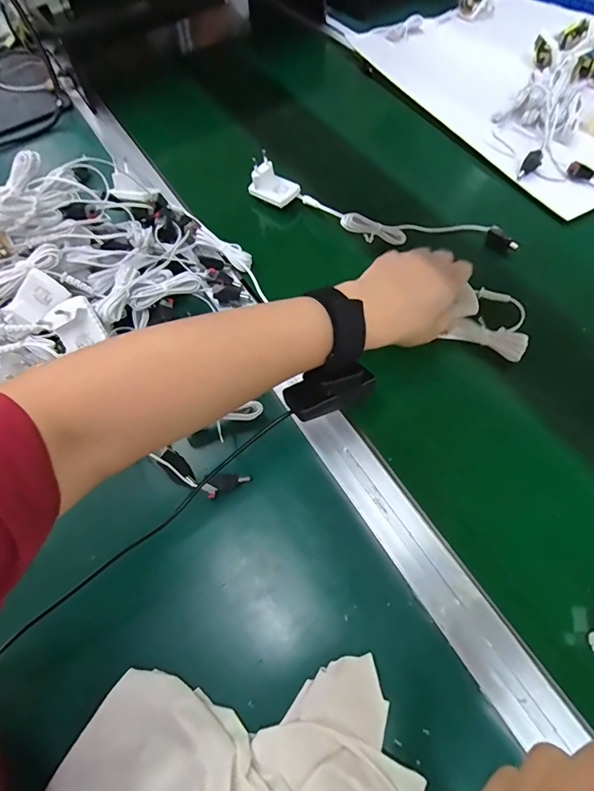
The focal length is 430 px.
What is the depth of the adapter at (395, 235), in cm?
49.9
